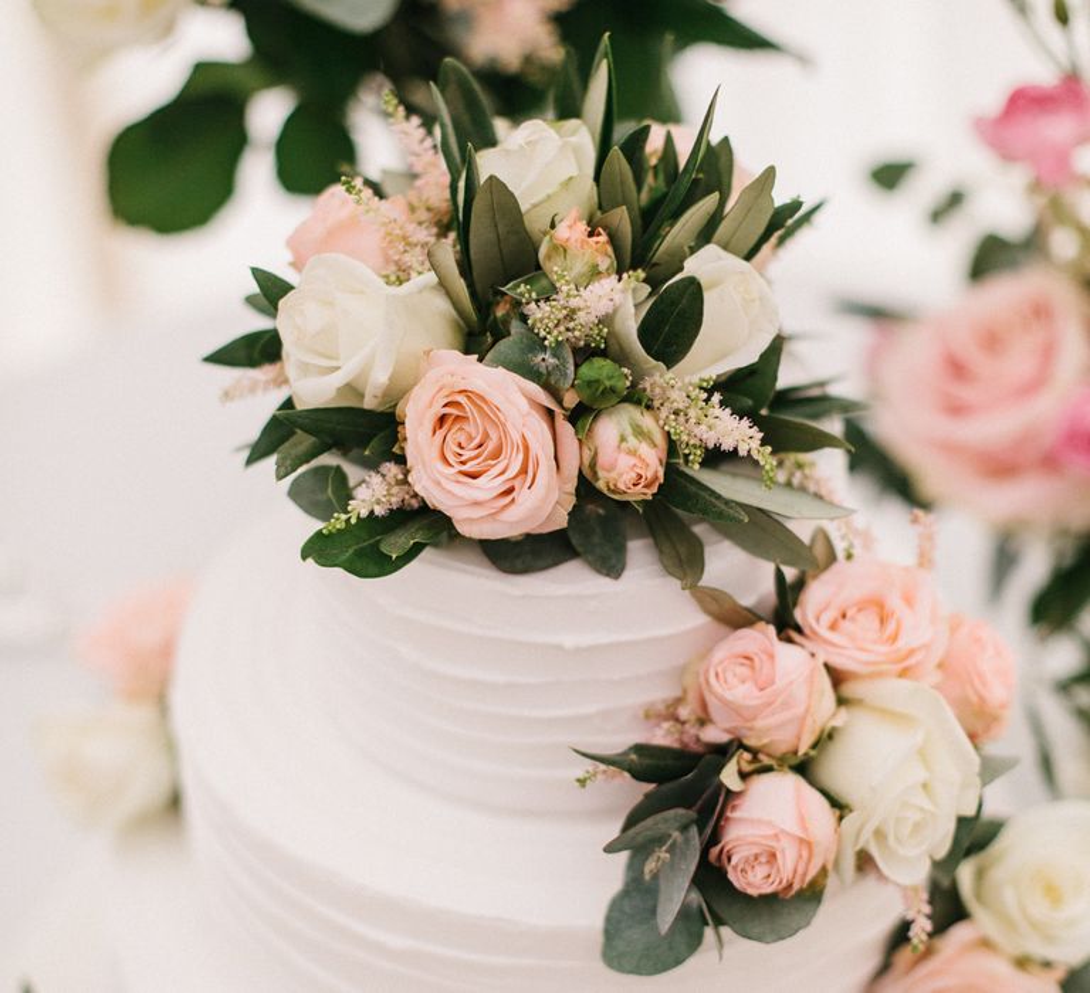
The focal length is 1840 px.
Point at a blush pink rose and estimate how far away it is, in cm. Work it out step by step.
Pixel: (960, 968)
Opposite edges: (890, 965), (1056, 978)
Size in the image = sqrt((1056 - 890)^2 + (978 - 965)^2) = 167 px
Physical size: about 5.5 cm
Distance from the camera = focal length * physical size / size in the image = 1840 * 5.5 / 167 = 60.6 cm
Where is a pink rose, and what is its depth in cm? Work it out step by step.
Pixel: (488, 448)
Opposite edges: (422, 375), (559, 528)
Size in the image = sqrt((559 - 422)^2 + (528 - 375)^2) = 205 px
Physical size: about 5.7 cm
Distance from the camera = focal length * physical size / size in the image = 1840 * 5.7 / 205 = 51.2 cm
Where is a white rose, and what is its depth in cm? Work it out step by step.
Pixel: (897, 776)
Opposite edges: (890, 678), (906, 885)
Size in the image = sqrt((906 - 890)^2 + (885 - 678)^2) = 208 px
Physical size: about 6.0 cm
Distance from the camera = focal length * physical size / size in the image = 1840 * 6.0 / 208 = 53.1 cm
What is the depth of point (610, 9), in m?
0.750
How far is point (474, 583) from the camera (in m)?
0.547
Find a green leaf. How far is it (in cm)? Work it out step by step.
Pixel: (767, 495)
Opposite edges: (674, 468), (846, 515)
Size in the image = sqrt((846 - 674)^2 + (515 - 468)^2) = 178 px
Physical size: about 5.2 cm
Distance from the camera = focal length * physical size / size in the image = 1840 * 5.2 / 178 = 53.8 cm
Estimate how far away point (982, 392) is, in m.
0.746
